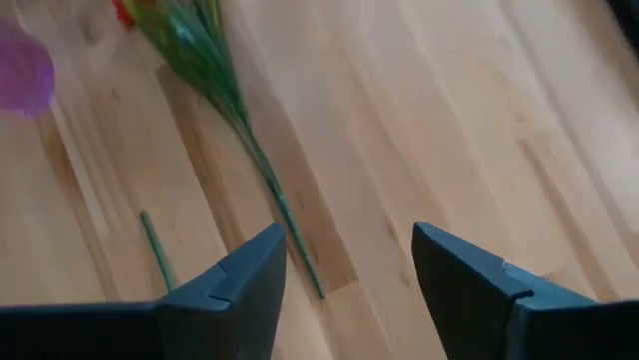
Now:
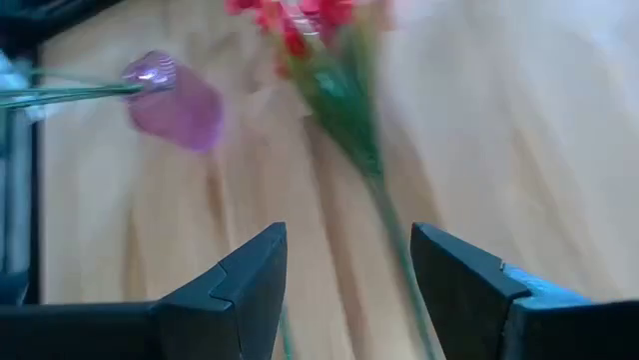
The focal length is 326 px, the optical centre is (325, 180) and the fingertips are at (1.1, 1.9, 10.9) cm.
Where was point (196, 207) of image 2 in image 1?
[38, 174]
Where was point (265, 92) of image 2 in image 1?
[108, 42]
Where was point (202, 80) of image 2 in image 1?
[17, 28]
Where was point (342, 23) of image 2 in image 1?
out of view
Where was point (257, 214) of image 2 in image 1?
[119, 172]
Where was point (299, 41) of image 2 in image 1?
out of view
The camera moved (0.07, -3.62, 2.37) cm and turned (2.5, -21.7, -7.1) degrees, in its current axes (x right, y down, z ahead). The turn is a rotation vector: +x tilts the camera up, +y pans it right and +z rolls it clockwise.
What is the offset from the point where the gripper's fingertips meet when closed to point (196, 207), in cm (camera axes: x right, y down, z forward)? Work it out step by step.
Match in image 1: (38, 174)
Lens distortion: small
Without the rotation = (38, 174) rotated by (-2.5, 21.7, 7.1) degrees = (210, 167)
Parallax in y = 167 - 207 = -40 px
Pixels from centre = 167 - 180 = -13 px
Depth = (focal length * move down - pixels from centre * move ahead) / parallax = (326 * (-3.62) - (-13) * 2.37) / (-40) = (-1180.12 - (-30.81)) / (-40) = -1149.31 / (-40) = 28.7 cm
Right of the camera = (x - centre x) * depth / focal length = (196 - 325) * 28.7 / 326 = -11.4 cm
Down from the camera = (y - centre y) * depth / focal length = (207 - 180) * 28.7 / 326 = 2.4 cm
Offset = (right, down, depth) - fingertips = (-11.4, 2.4, 28.7) - (1.1, 1.9, 10.9) = (-12.5, 0.5, 17.8) cm
Between the fingers? no
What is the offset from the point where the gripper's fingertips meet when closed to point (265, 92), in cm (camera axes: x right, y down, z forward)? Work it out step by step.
Match in image 1: (108, 42)
Lens distortion: small
Without the rotation = (108, 42) rotated by (-2.5, 21.7, 7.1) degrees = (272, 62)
Parallax in y = 62 - 92 = -30 px
Pixels from centre = 62 - 180 = -118 px
Depth = (focal length * move down - pixels from centre * move ahead) / parallax = (326 * (-3.62) - (-118) * 2.37) / (-30) = (-1180.12 - (-279.66)) / (-30) = -900.46 / (-30) = 30.0 cm
Right of the camera = (x - centre x) * depth / focal length = (265 - 325) * 30.0 / 326 = -5.5 cm
Down from the camera = (y - centre y) * depth / focal length = (92 - 180) * 30.0 / 326 = -8.1 cm
Offset = (right, down, depth) - fingertips = (-5.5, -8.1, 30.0) - (1.1, 1.9, 10.9) = (-6.6, -10.0, 19.1) cm
Between the fingers? no
